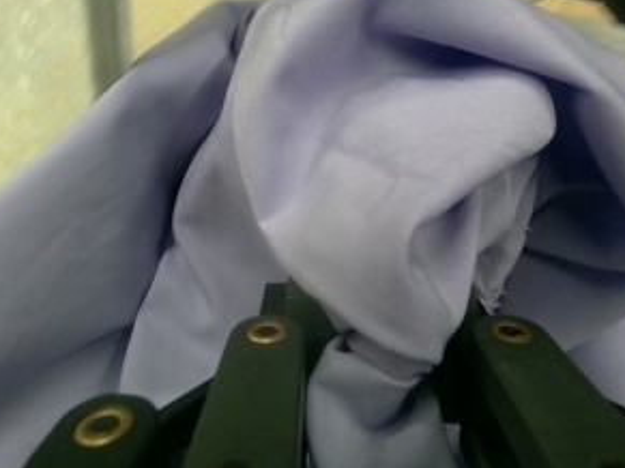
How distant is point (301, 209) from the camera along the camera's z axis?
0.084 meters

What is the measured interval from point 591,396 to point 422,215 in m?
0.035

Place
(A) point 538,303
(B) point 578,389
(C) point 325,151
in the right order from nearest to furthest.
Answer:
(B) point 578,389, (C) point 325,151, (A) point 538,303

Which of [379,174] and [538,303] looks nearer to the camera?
[379,174]

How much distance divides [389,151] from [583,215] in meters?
0.052

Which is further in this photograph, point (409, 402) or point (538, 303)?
point (538, 303)

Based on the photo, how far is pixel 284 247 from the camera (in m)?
0.083

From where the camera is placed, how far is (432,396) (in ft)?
0.260

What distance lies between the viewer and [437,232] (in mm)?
82

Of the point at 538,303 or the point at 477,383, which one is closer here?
the point at 477,383

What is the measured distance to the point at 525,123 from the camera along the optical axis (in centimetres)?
8.0

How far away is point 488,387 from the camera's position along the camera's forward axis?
0.219 feet

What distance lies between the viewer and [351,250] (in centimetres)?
8.0

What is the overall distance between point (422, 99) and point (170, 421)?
68 millimetres

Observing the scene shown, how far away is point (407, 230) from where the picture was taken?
77 mm

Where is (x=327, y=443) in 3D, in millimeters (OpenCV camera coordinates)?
(2, 34, 75)

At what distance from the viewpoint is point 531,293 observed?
0.390 ft

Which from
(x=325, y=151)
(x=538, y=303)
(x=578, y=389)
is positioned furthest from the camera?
(x=538, y=303)

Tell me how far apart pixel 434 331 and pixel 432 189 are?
24 millimetres

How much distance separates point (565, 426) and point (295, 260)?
4.7 centimetres

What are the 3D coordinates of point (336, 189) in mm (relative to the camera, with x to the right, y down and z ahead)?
(4, -8, 83)

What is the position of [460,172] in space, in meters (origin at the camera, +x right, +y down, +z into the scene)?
(0.025, -0.010, 0.079)

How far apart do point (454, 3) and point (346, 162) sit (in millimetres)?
34
